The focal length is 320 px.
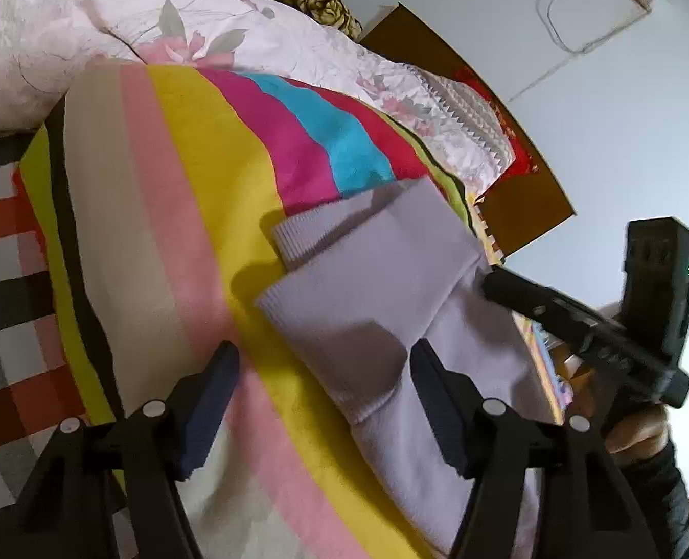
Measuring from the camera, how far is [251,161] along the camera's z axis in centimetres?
13.9

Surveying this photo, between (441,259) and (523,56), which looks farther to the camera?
(523,56)

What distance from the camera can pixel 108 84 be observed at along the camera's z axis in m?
0.118

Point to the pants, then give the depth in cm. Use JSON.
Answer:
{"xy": [395, 299], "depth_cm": 13.4}

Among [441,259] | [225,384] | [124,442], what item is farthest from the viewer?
[441,259]

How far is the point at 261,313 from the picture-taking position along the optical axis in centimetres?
11.4

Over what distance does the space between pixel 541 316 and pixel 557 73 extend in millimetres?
1680

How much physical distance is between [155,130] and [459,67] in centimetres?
165.7

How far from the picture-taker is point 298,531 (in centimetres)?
8.6

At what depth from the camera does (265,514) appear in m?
0.084

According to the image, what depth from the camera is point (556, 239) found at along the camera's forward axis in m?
1.325

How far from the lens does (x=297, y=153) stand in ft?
0.524

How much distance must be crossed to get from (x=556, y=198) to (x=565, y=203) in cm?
5.3

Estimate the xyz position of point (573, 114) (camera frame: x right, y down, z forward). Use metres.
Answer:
(1.149, -0.794, 1.087)

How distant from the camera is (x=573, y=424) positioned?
6.5 centimetres

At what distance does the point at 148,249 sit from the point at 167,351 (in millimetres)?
38

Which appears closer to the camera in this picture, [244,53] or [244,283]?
[244,283]

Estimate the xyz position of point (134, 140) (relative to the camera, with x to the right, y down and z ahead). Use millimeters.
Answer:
(-99, -66, 115)
